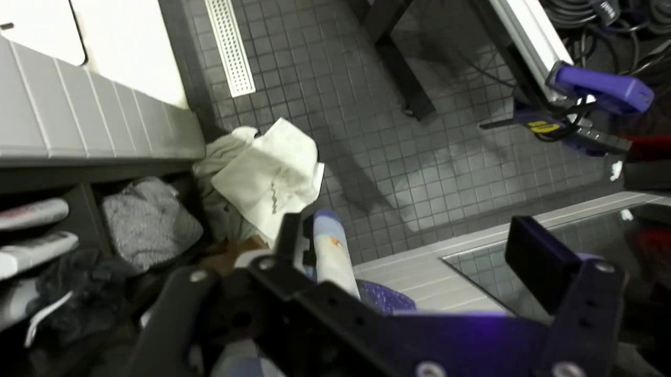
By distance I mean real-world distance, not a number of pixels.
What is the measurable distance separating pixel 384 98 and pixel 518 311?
0.69 metres

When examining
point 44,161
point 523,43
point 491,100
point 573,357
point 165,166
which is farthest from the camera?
point 491,100

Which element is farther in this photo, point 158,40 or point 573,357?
point 158,40

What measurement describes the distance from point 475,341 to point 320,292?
0.123ft

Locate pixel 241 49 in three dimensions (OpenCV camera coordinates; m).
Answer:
(-0.267, -0.397, 1.091)

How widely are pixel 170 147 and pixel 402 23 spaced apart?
75.8cm

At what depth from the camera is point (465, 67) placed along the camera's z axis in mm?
1175

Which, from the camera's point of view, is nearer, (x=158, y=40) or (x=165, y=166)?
(x=165, y=166)

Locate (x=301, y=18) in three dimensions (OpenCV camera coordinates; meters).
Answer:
(-0.100, -0.491, 1.103)

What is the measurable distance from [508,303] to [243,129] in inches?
31.42

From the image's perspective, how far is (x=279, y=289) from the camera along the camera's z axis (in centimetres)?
10.1

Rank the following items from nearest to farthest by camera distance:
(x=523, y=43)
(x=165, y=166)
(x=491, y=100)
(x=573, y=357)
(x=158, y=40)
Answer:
(x=573, y=357), (x=523, y=43), (x=165, y=166), (x=158, y=40), (x=491, y=100)

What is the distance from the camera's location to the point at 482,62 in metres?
1.18

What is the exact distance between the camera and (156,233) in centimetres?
70.1

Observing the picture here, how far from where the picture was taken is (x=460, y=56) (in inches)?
46.04

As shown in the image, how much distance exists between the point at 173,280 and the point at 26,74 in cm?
47.3

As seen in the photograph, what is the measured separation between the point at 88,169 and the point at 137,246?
16.4 cm

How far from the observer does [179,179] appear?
0.92 m

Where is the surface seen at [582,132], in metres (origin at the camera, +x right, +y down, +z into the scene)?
(0.295, -0.068, 0.461)

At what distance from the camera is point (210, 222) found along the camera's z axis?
1.03 metres

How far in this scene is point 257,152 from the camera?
3.480 ft

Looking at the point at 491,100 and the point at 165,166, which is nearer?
the point at 165,166

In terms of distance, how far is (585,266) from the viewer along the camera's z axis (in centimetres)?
11.8
